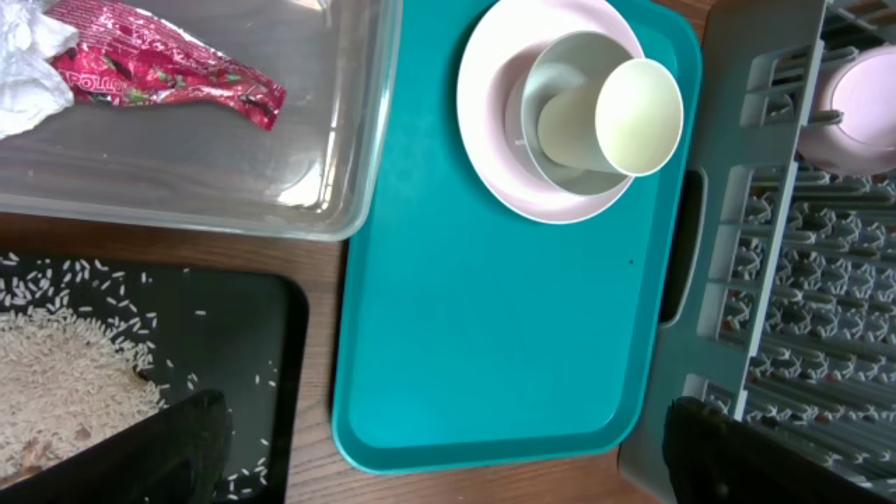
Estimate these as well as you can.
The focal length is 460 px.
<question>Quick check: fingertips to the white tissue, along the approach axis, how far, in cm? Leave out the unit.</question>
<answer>16.4</answer>
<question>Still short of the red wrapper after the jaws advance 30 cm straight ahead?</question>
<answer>No</answer>
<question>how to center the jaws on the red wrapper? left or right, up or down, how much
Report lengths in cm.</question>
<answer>17.0 to the left, 5.7 up</answer>
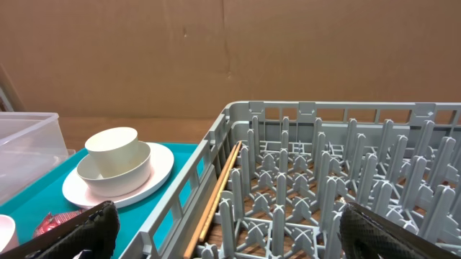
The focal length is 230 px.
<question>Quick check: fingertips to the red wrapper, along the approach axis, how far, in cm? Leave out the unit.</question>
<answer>16.0</answer>
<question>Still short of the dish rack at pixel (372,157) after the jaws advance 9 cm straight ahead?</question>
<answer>Yes</answer>
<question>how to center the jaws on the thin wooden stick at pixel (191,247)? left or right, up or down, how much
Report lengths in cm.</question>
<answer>4.2 to the left, 15.6 down</answer>
